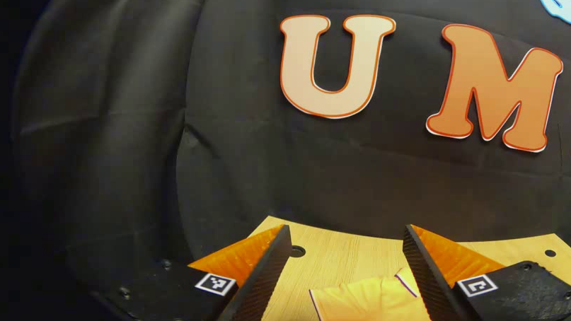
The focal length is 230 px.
Quick one: depth of the spot at 371,32? Use a full sentence.
Answer:
The distance between the lens and the spot at 371,32 is 43.1 centimeters.
What's the range from the camera to the spot at 351,40? Use a full sentence.
Answer:
The spot at 351,40 is at a depth of 46.6 centimeters.
Give me the range from the camera to the spot at 504,162. Use a full sentence.
Answer:
The spot at 504,162 has a depth from the camera of 35.2 centimeters.
Is the spot at 477,17 less than 20 centimeters from the camera?
Answer:
nope
Tell me if the spot at 281,54 is farther away than the spot at 178,140.
Answer:
nope
Compute the depth of the spot at 500,203 in camera coordinates. Use a full sentence.
Answer:
The distance between the lens and the spot at 500,203 is 39.0 centimeters.
